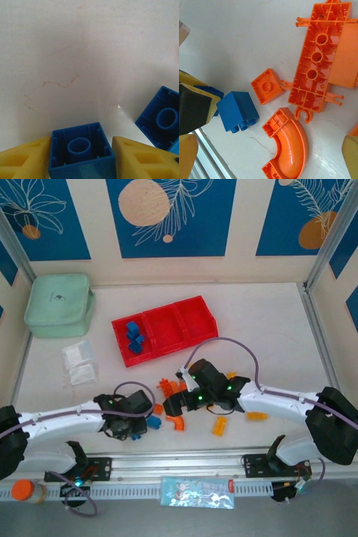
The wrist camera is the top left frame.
Question: Quick one: depth of the surface at [159, 76]?
Answer: Approximately 3.8 inches.

Question: Is the small blue plastic brick located at [81, 154] out past 2.2 inches from the camera? Return a boolean.
Answer: True

Question: Range to the surface at [72, 51]?
Answer: Approximately 3.2 inches.

